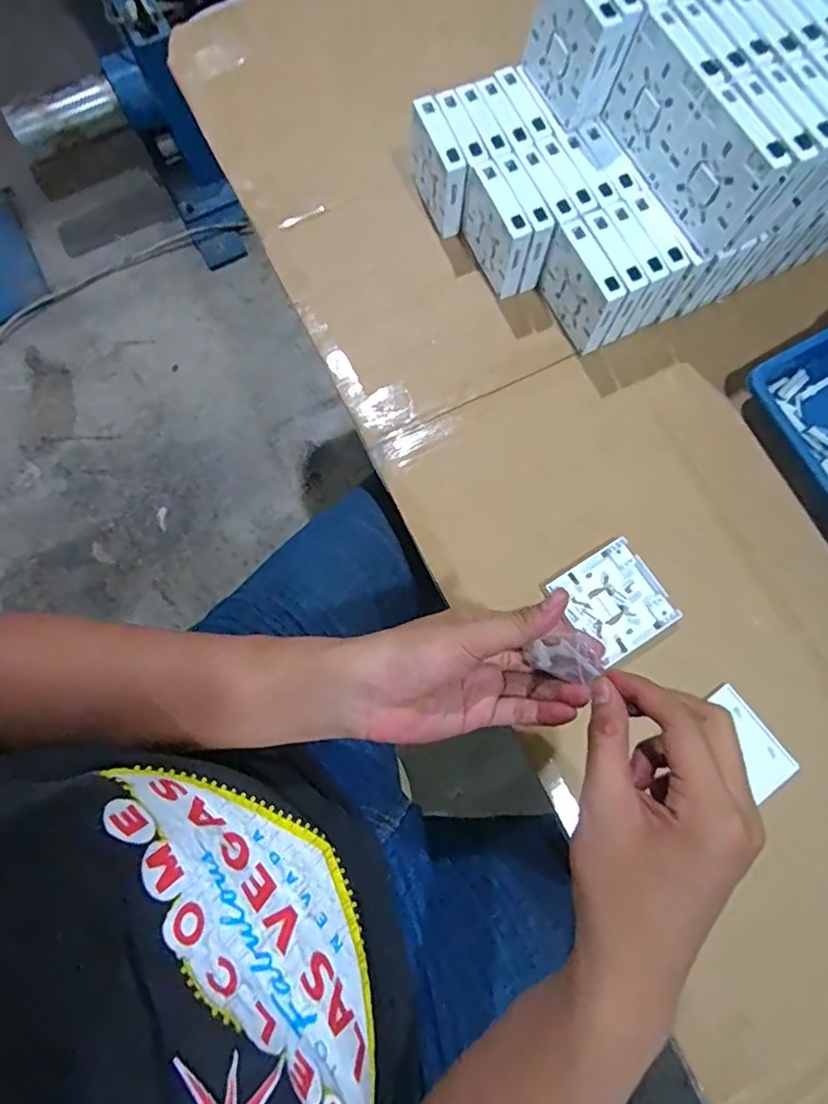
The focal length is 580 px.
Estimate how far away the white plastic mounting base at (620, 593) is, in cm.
52.9
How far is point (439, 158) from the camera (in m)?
0.568
